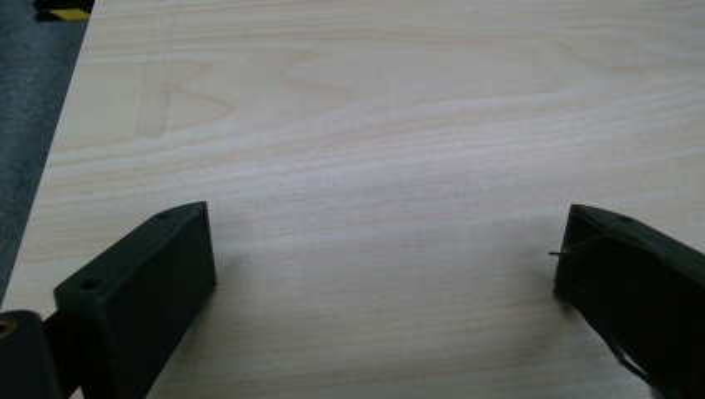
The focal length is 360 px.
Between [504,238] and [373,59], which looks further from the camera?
[373,59]

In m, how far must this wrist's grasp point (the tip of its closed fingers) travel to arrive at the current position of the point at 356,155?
0.022

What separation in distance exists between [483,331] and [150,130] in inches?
4.66

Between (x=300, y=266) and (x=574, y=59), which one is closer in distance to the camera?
(x=300, y=266)

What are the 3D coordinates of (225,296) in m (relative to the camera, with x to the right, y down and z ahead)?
(-0.033, 0.026, 0.096)

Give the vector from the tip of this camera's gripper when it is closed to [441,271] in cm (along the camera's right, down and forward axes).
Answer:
(1.4, 1.3, -1.5)

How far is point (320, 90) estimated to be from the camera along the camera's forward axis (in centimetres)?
12.6

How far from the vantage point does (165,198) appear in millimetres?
108

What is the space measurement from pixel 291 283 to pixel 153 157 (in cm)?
6.2

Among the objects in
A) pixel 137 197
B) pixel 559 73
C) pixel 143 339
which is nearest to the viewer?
pixel 143 339

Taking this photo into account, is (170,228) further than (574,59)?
No

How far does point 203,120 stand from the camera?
120mm

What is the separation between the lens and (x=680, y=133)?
0.116m

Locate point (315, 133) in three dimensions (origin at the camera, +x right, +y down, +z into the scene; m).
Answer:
(-0.012, -0.021, 0.118)

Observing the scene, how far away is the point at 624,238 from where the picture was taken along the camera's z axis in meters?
0.065

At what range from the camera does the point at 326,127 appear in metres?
0.119

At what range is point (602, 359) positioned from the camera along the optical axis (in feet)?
0.284

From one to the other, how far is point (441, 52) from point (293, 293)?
10.2 cm

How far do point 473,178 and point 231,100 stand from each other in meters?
0.085

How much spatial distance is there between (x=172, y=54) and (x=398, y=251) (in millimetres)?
112

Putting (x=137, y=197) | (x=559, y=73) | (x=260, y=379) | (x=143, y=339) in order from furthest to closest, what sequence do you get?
(x=559, y=73) → (x=137, y=197) → (x=260, y=379) → (x=143, y=339)

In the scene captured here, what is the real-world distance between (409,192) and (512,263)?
0.035 metres

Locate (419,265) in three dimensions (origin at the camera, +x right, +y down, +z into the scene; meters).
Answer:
(0.019, 0.018, 0.099)

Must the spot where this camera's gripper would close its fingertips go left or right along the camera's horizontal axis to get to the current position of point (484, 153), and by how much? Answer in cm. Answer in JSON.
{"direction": "right", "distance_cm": 3.2}

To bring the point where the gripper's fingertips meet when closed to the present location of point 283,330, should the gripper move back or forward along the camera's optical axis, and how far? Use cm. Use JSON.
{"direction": "back", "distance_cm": 2.1}

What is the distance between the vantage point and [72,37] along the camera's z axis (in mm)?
1120

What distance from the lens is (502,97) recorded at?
0.408 feet
